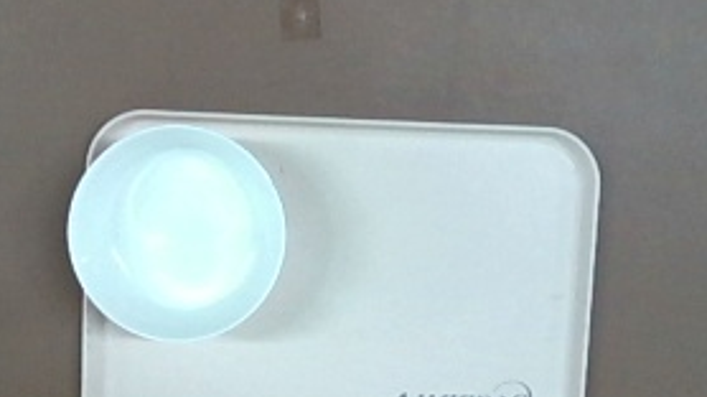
how far apart the tray near 413,352 and the wider white cup near 176,225
a) 0.164m b) 0.112m
Answer: a)
Could you tell me the width of the wider white cup near 176,225?
a) 0.228m b) 0.120m
Answer: b)
